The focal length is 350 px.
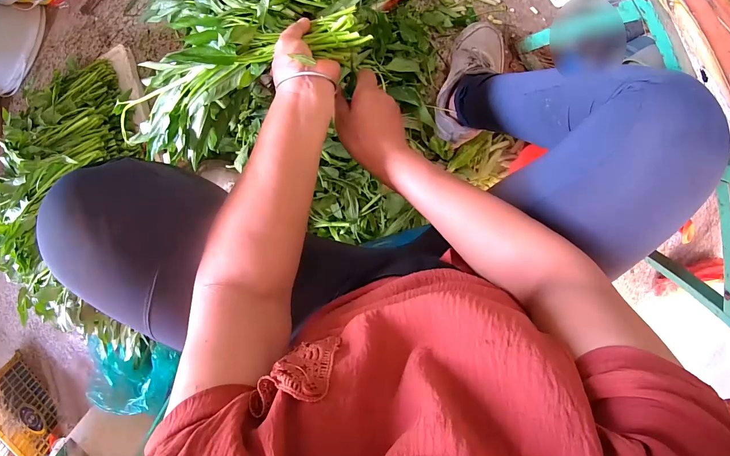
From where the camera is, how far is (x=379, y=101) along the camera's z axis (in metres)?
0.357

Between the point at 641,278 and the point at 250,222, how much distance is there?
93.4 cm

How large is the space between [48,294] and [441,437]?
2.663 ft

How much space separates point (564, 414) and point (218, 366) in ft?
0.654

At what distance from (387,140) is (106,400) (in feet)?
2.725

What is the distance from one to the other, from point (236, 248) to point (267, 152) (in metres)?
0.087

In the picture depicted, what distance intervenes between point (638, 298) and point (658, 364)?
84.6 cm

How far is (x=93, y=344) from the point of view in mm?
645

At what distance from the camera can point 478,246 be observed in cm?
29.9

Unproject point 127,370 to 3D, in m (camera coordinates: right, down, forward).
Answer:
(-0.538, 0.299, 0.611)

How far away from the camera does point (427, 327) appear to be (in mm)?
220

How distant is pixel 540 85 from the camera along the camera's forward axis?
1.165 ft

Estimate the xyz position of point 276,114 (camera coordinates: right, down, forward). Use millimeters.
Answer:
(-79, -105, 302)

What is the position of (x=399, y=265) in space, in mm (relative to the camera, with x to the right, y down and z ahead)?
(32, 34, 326)

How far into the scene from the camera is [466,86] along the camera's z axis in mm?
492

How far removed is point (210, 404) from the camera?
173mm

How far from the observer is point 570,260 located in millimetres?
236

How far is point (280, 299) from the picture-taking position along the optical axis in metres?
0.283
